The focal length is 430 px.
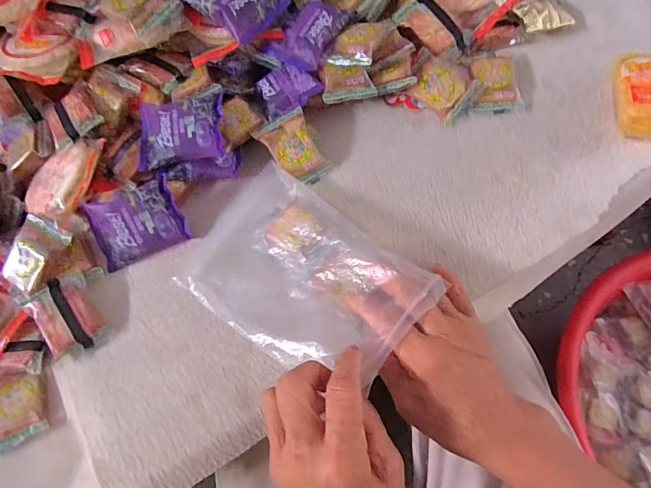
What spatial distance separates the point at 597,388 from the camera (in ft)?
2.078

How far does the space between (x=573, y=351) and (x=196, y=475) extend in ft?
1.872

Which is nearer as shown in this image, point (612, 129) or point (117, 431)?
point (117, 431)

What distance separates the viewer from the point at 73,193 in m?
0.374

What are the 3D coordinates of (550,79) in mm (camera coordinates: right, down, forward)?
(223, -163, 425)

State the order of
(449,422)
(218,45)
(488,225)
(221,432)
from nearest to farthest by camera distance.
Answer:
(449,422), (221,432), (488,225), (218,45)

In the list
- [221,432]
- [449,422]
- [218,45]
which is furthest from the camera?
[218,45]

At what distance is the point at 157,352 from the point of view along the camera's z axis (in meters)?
0.355

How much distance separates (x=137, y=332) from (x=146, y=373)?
3.7cm

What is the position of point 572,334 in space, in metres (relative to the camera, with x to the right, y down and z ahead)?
(0.379, 0.139, 0.657)

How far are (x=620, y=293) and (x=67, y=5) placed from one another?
2.704ft

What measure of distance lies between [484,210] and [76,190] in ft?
1.169

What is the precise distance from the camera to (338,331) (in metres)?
0.316

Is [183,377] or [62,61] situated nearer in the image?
[183,377]

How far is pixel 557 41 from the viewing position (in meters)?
0.442

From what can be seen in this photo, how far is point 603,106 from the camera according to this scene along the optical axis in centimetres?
40.4

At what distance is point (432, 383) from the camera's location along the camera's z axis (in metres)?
0.271

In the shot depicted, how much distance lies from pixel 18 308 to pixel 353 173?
0.316 metres

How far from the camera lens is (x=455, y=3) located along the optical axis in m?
0.443

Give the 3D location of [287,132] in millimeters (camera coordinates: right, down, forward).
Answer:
(-36, -104, 397)

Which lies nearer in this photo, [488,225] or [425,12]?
[488,225]

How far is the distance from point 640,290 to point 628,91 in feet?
1.446

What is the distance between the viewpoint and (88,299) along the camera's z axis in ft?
1.205
